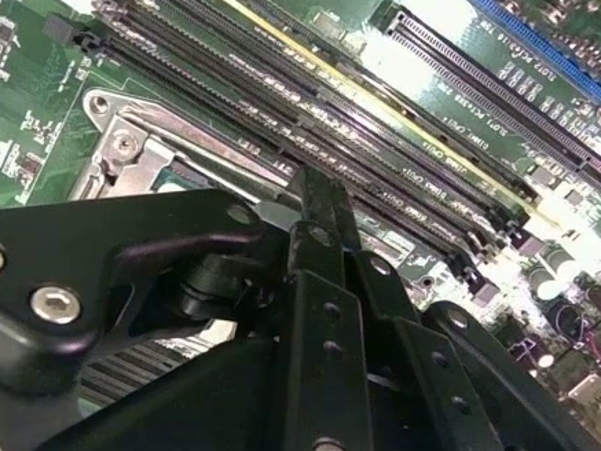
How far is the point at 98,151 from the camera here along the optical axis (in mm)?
167

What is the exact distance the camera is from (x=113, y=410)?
65mm

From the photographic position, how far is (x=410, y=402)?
0.087 meters

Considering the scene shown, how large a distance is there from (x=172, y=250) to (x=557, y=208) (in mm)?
146

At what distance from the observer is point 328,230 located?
0.128 metres

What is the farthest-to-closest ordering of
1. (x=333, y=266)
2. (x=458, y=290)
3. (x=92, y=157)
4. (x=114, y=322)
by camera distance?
(x=458, y=290), (x=92, y=157), (x=333, y=266), (x=114, y=322)

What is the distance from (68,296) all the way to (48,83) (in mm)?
114

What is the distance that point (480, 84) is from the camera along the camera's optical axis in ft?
0.528

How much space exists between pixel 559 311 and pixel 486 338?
0.325 ft

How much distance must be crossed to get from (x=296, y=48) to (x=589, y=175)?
3.90 inches

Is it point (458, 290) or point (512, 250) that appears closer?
point (512, 250)

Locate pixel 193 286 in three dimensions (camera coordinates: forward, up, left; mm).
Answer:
(106, -12, 21)

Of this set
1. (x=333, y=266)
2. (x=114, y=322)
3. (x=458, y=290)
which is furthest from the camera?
(x=458, y=290)

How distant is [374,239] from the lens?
0.626 ft

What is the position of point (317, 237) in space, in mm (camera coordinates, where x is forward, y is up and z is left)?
(122, -3, -4)

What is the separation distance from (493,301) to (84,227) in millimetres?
163

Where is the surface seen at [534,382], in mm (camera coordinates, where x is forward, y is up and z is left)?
(109, -31, -46)

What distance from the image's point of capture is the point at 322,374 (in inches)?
3.01

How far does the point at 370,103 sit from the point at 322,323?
9.8cm

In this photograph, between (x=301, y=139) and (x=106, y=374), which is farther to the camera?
(x=106, y=374)

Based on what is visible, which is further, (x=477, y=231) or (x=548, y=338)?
(x=548, y=338)

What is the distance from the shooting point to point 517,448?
0.328ft

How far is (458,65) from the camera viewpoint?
0.516ft
